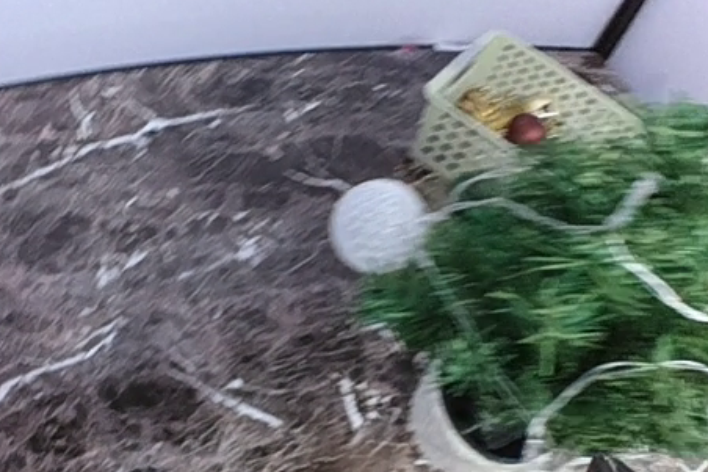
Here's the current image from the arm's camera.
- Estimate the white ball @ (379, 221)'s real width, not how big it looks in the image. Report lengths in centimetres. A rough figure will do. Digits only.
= 5
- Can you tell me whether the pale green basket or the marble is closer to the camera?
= marble
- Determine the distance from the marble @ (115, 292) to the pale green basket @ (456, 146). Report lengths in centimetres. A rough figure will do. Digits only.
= 32
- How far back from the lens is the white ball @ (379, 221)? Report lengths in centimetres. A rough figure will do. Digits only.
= 27
